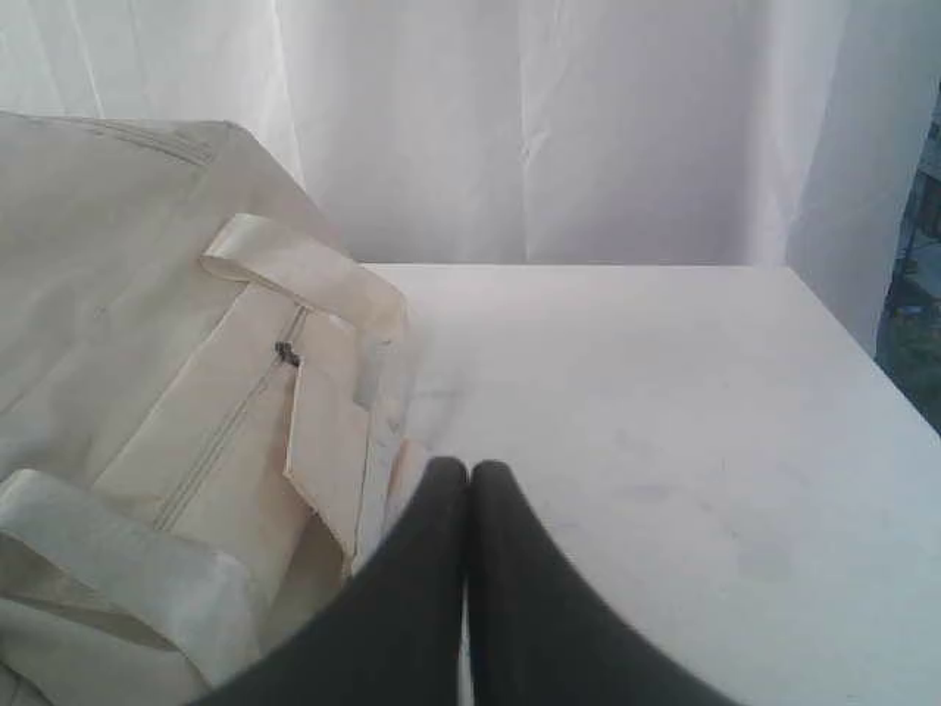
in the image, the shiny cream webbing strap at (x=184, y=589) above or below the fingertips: Below.
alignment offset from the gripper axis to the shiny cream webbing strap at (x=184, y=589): Left: 4.2 inches, down: 4.7 inches.
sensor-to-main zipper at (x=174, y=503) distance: 12.2 inches.
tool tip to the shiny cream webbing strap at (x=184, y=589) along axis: 4.8 inches.
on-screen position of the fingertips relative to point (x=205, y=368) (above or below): Below.
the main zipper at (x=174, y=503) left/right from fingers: Left: 4.8 inches.
